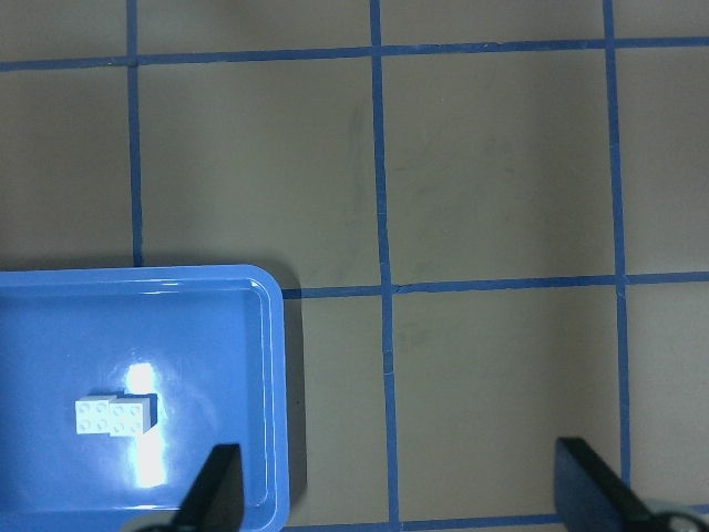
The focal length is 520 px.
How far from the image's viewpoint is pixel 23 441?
1.674 feet

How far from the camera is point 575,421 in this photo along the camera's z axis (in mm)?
522

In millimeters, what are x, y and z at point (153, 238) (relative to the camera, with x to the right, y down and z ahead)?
(-202, -27, 512)

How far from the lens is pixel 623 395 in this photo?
1.716 feet

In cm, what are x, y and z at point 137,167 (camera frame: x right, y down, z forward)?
(-21.7, -9.7, 51.1)

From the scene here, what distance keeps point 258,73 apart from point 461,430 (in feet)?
1.348

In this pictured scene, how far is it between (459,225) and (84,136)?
1.256 ft

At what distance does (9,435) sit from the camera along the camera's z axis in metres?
0.510

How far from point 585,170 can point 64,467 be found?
601mm

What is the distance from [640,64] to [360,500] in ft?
1.717

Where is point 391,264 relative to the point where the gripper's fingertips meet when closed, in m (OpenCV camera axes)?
(0.023, -0.059, 0.357)

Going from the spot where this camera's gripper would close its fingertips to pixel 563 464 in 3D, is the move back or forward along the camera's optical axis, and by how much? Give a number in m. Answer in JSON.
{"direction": "back", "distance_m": 0.022}

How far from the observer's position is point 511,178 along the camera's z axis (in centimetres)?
51.9

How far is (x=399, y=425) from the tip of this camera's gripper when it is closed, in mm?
374

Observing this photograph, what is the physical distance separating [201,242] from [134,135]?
0.124 metres

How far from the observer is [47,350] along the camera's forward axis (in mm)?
510

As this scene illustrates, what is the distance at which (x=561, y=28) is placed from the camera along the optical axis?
51.7cm

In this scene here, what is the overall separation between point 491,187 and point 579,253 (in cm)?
11.2

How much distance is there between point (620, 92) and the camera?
51.9 centimetres

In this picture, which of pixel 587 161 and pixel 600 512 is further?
pixel 587 161

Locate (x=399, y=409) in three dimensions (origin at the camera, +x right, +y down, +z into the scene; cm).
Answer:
(4.3, 14.4, 51.8)

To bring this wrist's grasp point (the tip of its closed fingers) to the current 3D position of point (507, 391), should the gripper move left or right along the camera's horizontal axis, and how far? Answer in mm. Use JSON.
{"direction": "right", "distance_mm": 141}

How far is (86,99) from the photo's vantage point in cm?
50.9

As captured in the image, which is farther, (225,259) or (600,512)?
(225,259)

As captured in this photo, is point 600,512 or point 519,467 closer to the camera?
point 600,512
